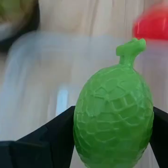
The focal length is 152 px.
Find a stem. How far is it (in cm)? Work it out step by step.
Location: (128, 53)
Edges: (120, 64), (137, 39)
Apparent size = √((137 − 120)² + (64 − 39)²) = 30 px
Real size ≈ 1.7 cm
Depth = focal length × real size / apparent size = 152 × 1.7 / 30 = 8.6 cm
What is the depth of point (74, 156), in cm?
16.7
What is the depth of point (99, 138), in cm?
7.1
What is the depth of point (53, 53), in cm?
21.1
